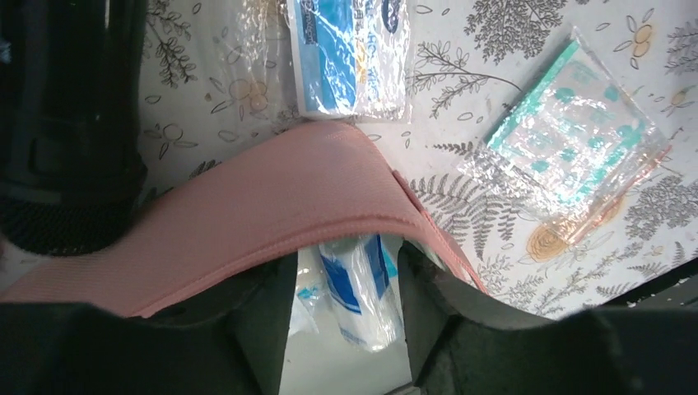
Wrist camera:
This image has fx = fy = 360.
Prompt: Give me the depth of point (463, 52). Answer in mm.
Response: 171 mm

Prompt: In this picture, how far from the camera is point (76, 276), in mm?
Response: 143 mm

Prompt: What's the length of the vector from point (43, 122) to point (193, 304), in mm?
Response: 86 mm

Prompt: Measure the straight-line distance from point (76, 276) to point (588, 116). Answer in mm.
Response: 270 mm

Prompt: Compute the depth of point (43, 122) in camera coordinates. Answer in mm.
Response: 111 mm

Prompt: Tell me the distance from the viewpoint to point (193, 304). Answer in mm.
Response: 78 mm

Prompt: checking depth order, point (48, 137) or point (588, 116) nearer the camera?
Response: Point (48, 137)

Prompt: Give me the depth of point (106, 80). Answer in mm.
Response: 115 mm

